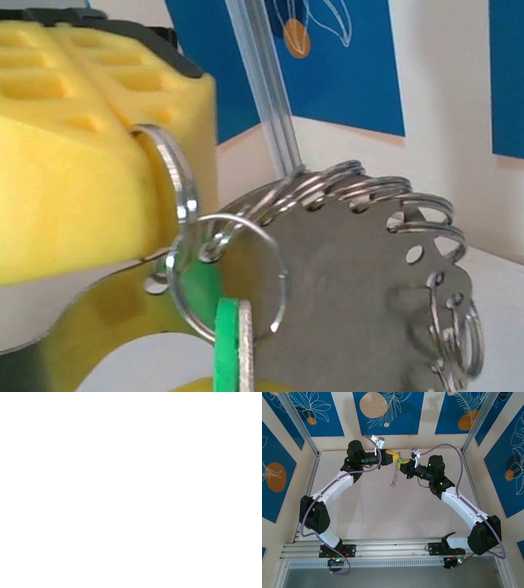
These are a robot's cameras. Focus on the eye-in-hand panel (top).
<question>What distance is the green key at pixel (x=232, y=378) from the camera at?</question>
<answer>It's about 0.059 metres away.</answer>
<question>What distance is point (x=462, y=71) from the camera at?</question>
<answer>It's about 0.546 metres away.</answer>
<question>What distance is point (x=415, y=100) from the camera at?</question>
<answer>It's about 0.617 metres away.</answer>
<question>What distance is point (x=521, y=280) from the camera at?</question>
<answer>It's about 0.553 metres away.</answer>
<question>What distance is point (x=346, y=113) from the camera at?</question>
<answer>It's about 0.736 metres away.</answer>
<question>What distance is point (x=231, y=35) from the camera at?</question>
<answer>It's about 0.792 metres away.</answer>
